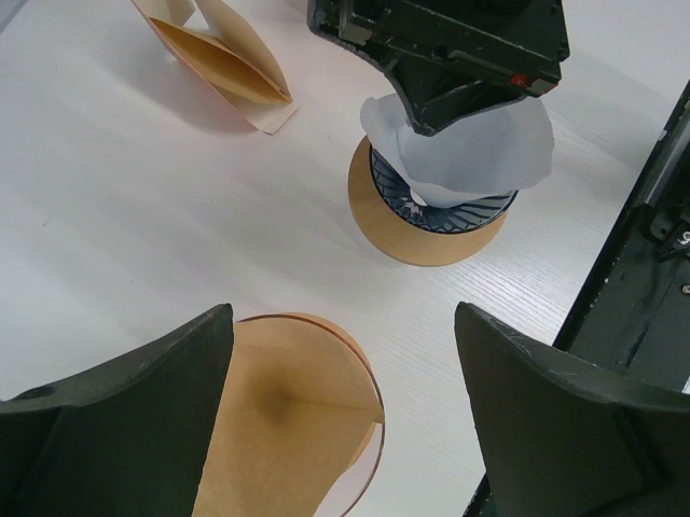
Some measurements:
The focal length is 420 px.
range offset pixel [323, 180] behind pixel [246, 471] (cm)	21.6
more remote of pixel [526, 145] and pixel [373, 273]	pixel [373, 273]
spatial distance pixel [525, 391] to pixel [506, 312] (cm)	37.3
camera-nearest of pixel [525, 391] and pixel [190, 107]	pixel [525, 391]
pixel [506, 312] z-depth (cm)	44.1
